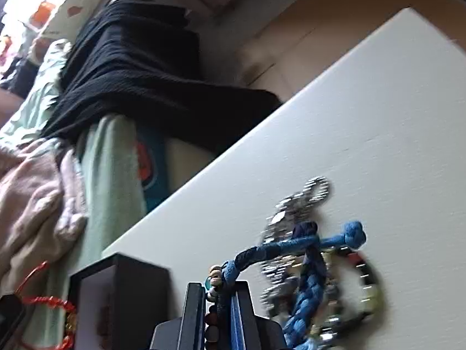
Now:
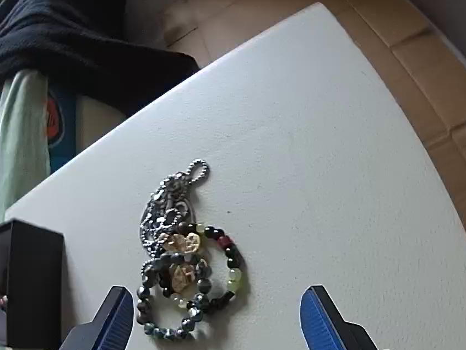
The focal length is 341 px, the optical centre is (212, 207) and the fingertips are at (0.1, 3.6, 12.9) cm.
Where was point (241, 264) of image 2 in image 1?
[376, 279]
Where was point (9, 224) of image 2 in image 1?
[110, 259]
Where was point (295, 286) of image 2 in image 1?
[434, 297]
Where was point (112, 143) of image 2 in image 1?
[217, 173]
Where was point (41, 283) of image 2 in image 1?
[147, 319]
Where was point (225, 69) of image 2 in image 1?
[328, 85]
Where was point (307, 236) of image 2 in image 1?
[441, 241]
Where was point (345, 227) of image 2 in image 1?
out of view
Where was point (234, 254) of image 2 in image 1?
[368, 270]
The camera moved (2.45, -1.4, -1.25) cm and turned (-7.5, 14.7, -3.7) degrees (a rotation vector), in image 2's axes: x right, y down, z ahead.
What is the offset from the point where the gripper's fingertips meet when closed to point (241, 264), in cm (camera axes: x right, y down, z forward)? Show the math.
Same point in image 1: (376, 279)
Lens distortion: too large to triangulate
Depth by eye ≈ 20.9 cm
Right of the camera = (x - centre x) * depth / focal length = (241 - 212) * 20.9 / 341 = 1.8 cm
Down from the camera = (y - centre y) * depth / focal length = (264 - 207) * 20.9 / 341 = 3.5 cm
Offset = (right, down, depth) - fingertips = (1.8, 3.5, 20.9) - (0.1, 3.6, 12.9) = (1.7, -0.1, 8.0) cm
Between the fingers? no
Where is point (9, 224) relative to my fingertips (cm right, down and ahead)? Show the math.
Same point in image 1: (110, 259)
Lens distortion: noticeable, but triangulation still works here
Corrected for the turn = (110, 259) rotated by (7.5, -14.7, 3.7) degrees = (4, 207)
Parallax in y = 207 - 224 = -17 px
Pixels from centre = 207 - 207 = 0 px
Depth = (focal length * move down - pixels from centre * move ahead) / parallax = (341 * (-1.4) - 0 * (-1.25)) / (-17) = (-477.4 - 0) / (-17) = -477.4 / (-17) = 28.1 cm
Right of the camera ≈ -19.3 cm
Down from the camera ≈ 1.7 cm
Offset = (right, down, depth) - fingertips = (-19.3, 1.7, 28.1) - (0.1, 3.6, 12.9) = (-19.4, -1.9, 15.2) cm
Between the fingers? no
